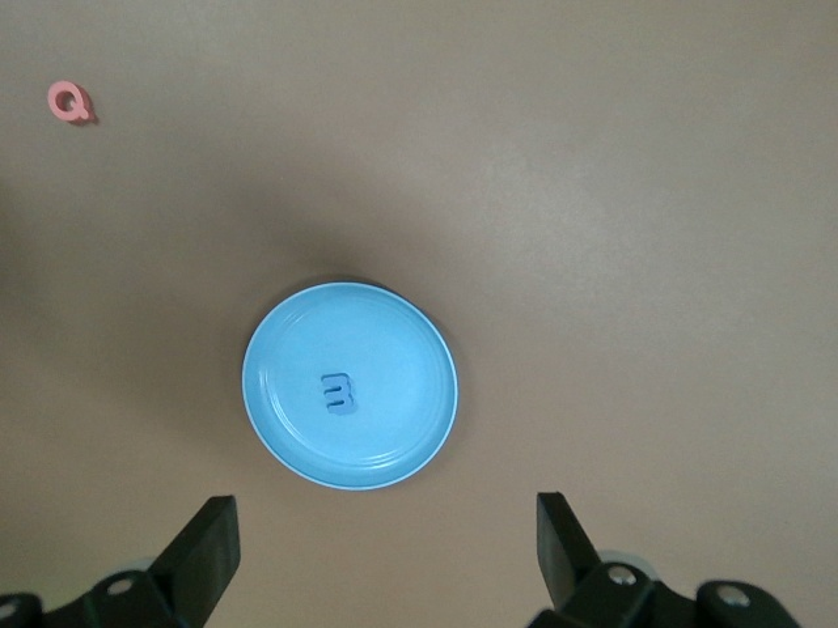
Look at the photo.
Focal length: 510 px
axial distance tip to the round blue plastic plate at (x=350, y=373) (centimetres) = 30.6
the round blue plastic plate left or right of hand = left
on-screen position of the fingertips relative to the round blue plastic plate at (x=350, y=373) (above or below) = below
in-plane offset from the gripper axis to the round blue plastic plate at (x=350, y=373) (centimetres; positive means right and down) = -5.3, 2.9
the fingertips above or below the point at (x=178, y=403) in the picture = below
